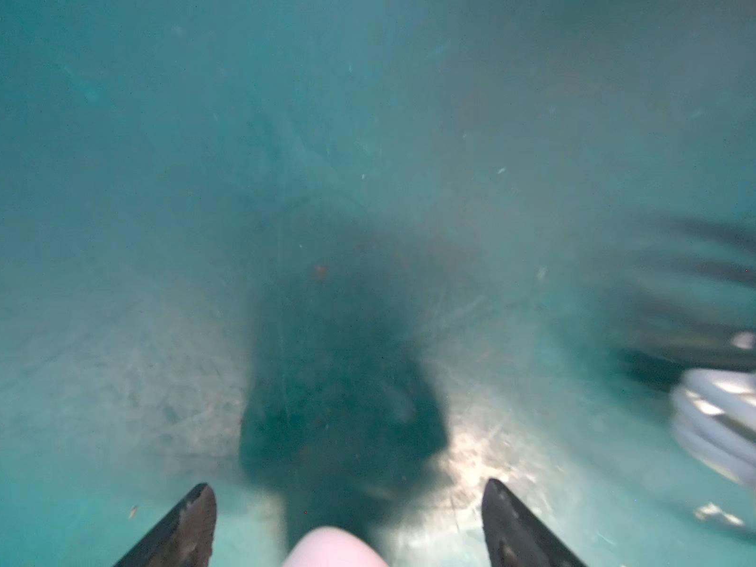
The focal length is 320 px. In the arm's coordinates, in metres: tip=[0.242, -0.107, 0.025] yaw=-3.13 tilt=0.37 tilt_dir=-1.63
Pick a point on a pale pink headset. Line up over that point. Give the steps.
Pale pink headset: at (334, 546)
Spot straight below the gripper: (345, 459)
Error right in the picture ≈ -0.004 m
Error up in the picture ≈ -0.029 m
Picture right, in the arm's axes = (cos(yaw), sin(yaw)) = (cos(-3.13), sin(-3.13)) = (-1.000, -0.012)
Picture up, in the arm's axes = (-sin(yaw), cos(yaw)) = (0.012, -1.000)
Move = error right * picture right + error up * picture up = -0.004 * (-1.000, -0.012) + (-0.029) * (0.012, -1.000) = (0.004, 0.029) m
Target = tip + move = (0.242, -0.107) + (0.004, 0.029) = (0.246, -0.078) m
Distance to move = sqrt(0.004^2 + 0.029^2) = 0.029 m
Lined up to begin with (within 0.02 m)? 0.029 >= 0.02, so no
